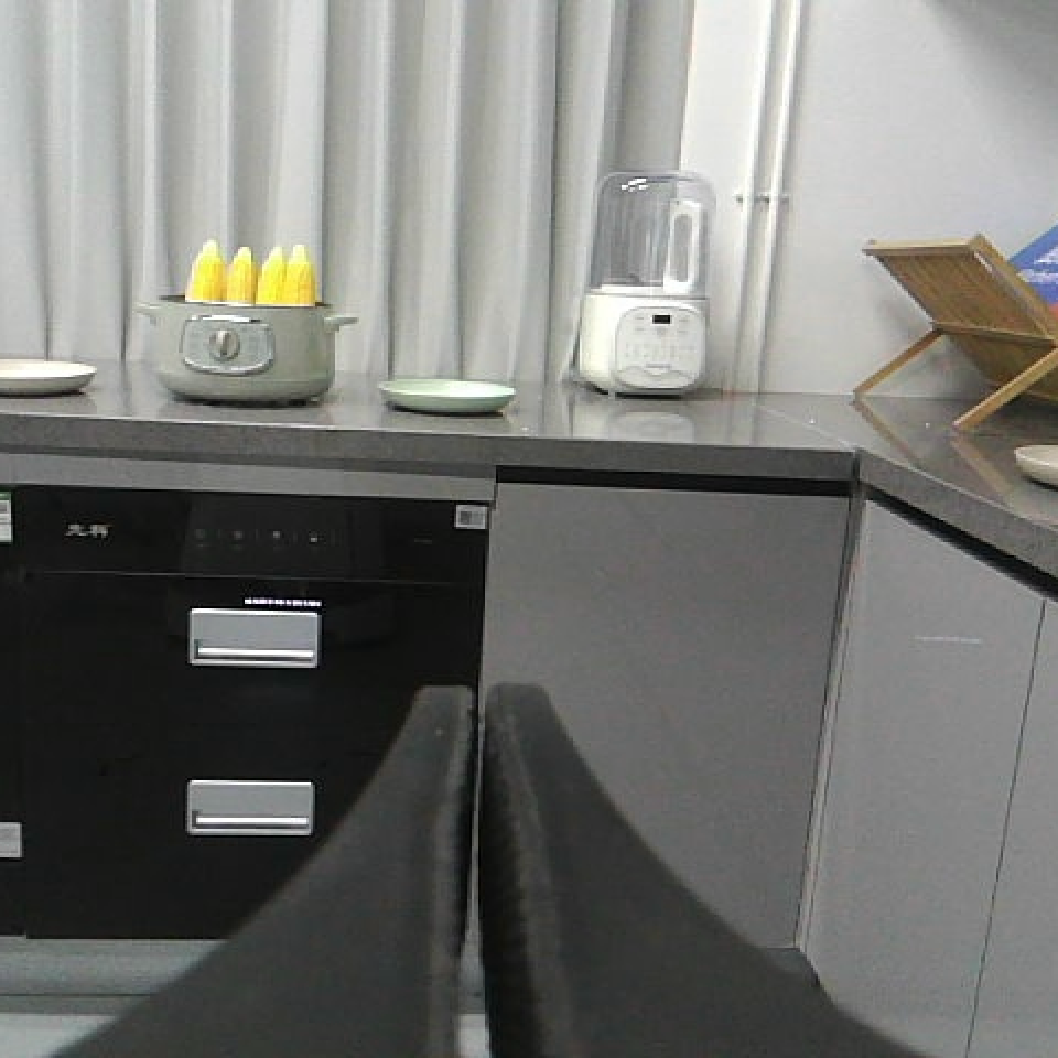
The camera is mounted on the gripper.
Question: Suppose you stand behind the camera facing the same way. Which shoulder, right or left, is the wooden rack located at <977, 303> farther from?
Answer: left

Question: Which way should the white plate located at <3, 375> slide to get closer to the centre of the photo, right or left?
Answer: right

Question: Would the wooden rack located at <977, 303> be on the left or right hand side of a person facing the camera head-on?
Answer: left

